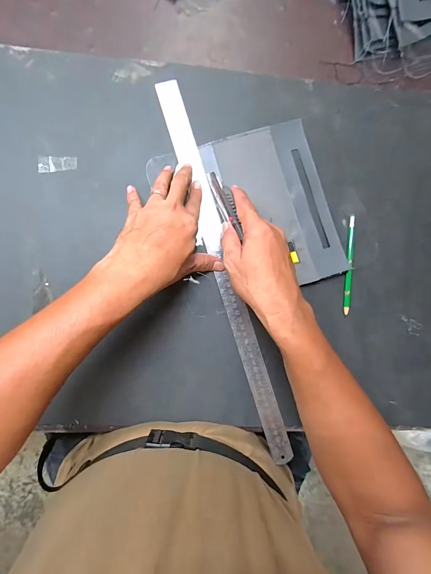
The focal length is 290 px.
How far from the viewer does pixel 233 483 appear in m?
0.293

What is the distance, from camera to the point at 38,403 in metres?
0.245

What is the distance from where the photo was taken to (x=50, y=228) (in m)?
0.372

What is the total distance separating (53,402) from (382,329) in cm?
45.2

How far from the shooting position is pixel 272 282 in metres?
0.298

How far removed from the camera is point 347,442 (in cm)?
29.6

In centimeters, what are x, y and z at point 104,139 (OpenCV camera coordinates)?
(-14.4, -19.2, 38.2)

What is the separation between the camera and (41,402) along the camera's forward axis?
0.815 feet

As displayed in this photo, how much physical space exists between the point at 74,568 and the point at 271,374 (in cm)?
26.8

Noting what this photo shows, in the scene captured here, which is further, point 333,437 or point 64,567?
point 333,437

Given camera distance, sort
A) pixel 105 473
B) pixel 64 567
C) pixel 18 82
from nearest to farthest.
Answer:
1. pixel 64 567
2. pixel 105 473
3. pixel 18 82

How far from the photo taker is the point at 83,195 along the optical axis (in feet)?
1.241

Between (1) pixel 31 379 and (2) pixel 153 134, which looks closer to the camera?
(1) pixel 31 379

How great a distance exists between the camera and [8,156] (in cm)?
36.9

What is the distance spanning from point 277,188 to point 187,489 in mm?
362

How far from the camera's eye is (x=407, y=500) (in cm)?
28.3

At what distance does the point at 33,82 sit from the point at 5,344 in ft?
1.104

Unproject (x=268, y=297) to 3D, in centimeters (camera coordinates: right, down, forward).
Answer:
(5.4, 1.1, 29.8)

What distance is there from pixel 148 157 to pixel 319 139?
0.778 ft

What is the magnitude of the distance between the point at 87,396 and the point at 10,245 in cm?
21.4

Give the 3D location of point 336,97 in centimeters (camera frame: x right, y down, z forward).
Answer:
(17.1, -26.8, 41.5)

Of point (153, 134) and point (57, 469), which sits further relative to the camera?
point (57, 469)

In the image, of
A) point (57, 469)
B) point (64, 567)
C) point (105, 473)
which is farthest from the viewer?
point (57, 469)
